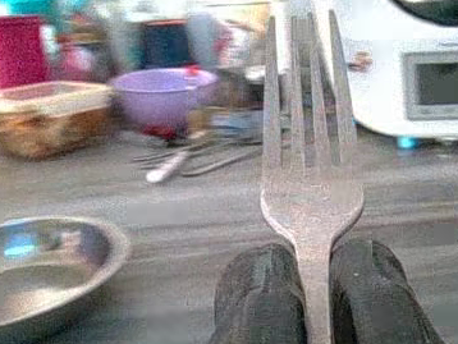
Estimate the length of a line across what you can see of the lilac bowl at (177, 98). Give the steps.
Real span ≈ 11.7 cm
Edge pixels: (120, 98), (211, 98)
Span in pixels = 211 - 120 = 91 px
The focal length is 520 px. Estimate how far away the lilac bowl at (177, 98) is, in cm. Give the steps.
Depth = focal length * real span / span in pixels = 520 * 11.7 / 91 = 66.9 cm
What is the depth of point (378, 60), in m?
0.576
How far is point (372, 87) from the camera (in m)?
0.567
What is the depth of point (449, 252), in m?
0.350
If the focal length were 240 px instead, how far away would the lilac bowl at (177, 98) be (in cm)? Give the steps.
Depth = focal length * real span / span in pixels = 240 * 11.7 / 91 = 30.9 cm
